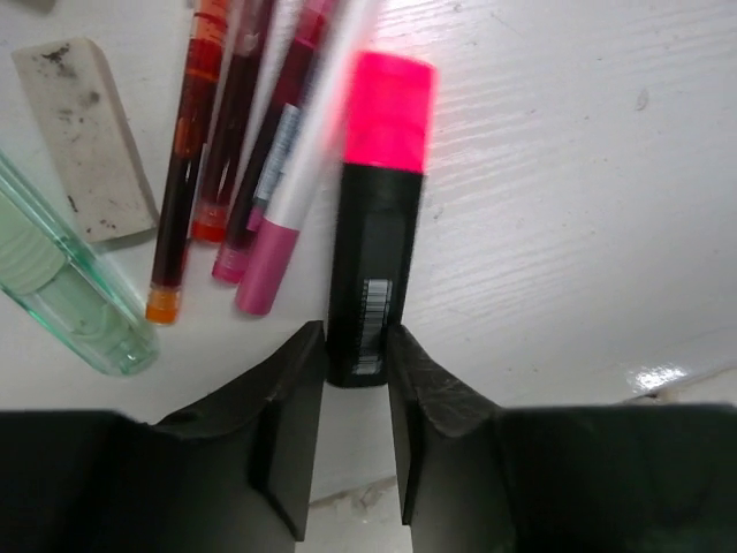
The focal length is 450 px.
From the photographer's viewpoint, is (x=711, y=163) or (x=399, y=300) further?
(x=711, y=163)

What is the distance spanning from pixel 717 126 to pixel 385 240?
13.7 centimetres

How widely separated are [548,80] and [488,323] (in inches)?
3.47

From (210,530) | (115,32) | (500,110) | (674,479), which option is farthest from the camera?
(500,110)

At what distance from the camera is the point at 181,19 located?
134 mm

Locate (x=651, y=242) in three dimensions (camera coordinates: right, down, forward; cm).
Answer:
(10.8, -1.6, 17.3)

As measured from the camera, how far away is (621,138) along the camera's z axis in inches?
6.40

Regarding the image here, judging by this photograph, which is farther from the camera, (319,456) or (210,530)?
(319,456)

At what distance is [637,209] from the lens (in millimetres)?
169

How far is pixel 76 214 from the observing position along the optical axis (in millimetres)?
134

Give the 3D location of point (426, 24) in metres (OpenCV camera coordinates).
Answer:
(0.018, -0.084, 0.145)

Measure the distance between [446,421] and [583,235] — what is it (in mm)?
126

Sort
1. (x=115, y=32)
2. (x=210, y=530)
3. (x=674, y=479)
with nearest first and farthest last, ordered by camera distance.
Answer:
(x=674, y=479) → (x=210, y=530) → (x=115, y=32)

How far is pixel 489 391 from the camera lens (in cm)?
17.6

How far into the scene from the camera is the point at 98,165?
13.0 centimetres

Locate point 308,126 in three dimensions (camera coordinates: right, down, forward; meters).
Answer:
(-0.020, -0.049, 0.140)

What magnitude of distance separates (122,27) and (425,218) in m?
0.11

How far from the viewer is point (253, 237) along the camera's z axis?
145mm

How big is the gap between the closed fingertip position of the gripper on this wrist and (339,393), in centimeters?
3.0

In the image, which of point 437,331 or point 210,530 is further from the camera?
point 437,331

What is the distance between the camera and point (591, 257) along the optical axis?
0.17m

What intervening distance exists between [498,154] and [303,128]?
0.222 ft

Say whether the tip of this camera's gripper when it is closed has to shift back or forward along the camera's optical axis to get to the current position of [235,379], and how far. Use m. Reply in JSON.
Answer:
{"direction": "back", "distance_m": 0.053}

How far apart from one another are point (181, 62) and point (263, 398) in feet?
0.36

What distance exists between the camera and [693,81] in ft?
0.53

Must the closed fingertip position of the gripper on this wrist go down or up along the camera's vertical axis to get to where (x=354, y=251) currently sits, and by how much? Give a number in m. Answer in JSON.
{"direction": "up", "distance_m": 0.026}

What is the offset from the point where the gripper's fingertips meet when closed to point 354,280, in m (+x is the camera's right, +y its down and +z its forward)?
(0.000, -0.017, -0.010)
